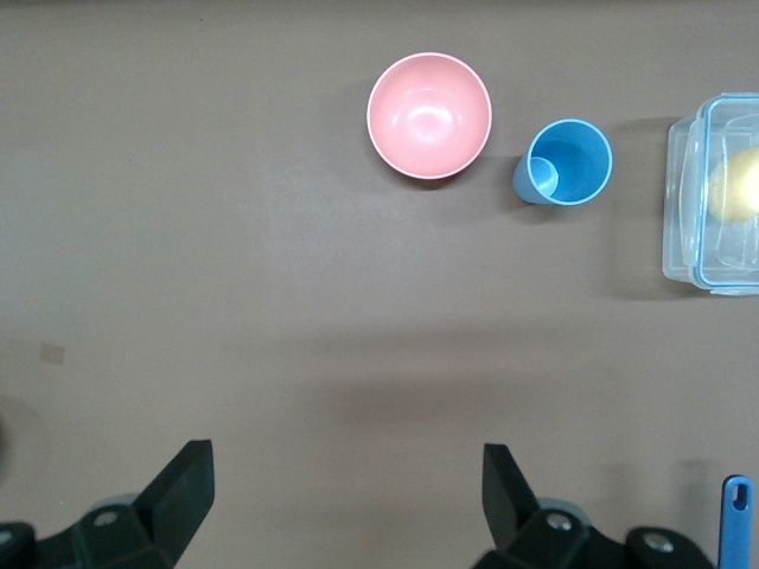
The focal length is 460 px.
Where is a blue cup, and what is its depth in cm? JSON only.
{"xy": [565, 166], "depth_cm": 52.3}
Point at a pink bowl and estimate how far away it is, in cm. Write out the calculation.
Pixel: (428, 113)
Opposite edges: (385, 160), (474, 71)
Apparent size = √((474 − 385)² + (160 − 71)²) = 126 px
Real size ≈ 13.5 cm
Distance = focal length × real size ÷ apparent size = 460 × 13.5 ÷ 126 = 49.3 cm
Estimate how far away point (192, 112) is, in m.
0.547
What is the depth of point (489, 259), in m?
0.554
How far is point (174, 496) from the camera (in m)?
0.122
